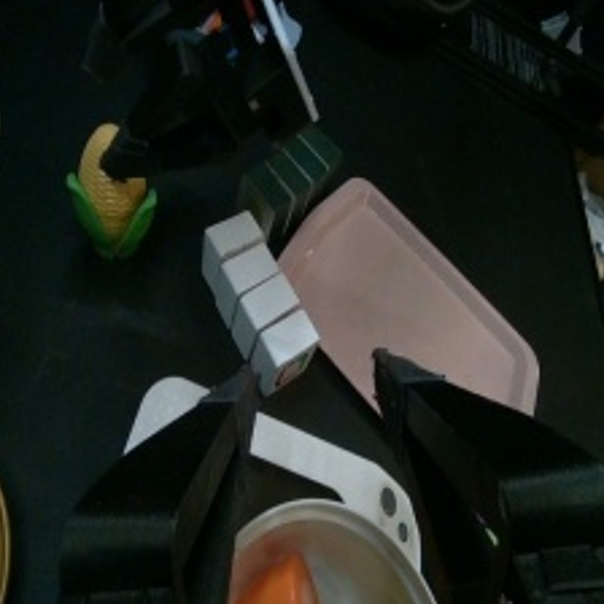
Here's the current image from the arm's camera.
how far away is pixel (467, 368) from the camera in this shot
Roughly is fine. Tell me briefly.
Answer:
Looks like 33 cm.
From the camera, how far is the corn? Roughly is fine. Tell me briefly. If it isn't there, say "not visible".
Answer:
Estimated at 24 cm.
